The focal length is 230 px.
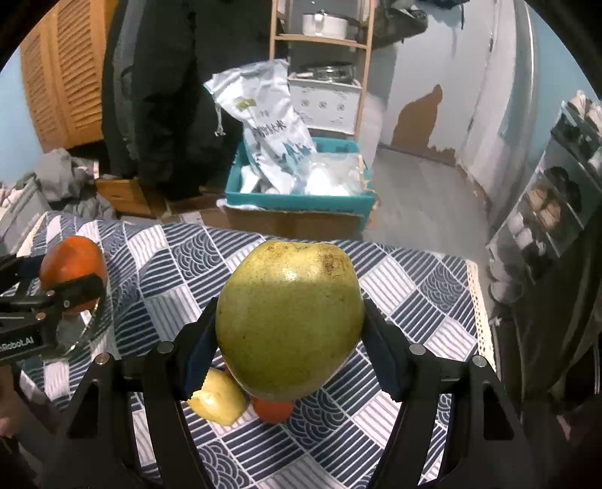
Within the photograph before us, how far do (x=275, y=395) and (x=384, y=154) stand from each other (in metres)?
1.65

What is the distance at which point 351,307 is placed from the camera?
93 millimetres

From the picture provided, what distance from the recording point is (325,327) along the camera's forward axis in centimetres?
8.5

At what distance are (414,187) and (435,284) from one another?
106.5 cm

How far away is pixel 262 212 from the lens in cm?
54.1

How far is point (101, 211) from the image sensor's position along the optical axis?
0.80m

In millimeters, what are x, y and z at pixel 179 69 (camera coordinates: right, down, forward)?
(-275, -430, 403)

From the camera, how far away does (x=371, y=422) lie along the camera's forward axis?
0.22 meters

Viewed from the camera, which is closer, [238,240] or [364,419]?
[364,419]

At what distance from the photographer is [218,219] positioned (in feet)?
2.51

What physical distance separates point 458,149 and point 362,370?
182.1 cm

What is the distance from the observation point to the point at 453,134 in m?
1.25

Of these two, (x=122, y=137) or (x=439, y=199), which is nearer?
(x=122, y=137)

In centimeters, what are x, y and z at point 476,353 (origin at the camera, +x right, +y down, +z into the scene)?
(29.1, 17.2, 24.6)

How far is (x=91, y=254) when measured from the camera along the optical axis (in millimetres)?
126

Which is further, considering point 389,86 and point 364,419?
point 389,86

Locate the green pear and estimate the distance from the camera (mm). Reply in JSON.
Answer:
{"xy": [287, 320], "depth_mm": 84}

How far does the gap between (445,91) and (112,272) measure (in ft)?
6.11
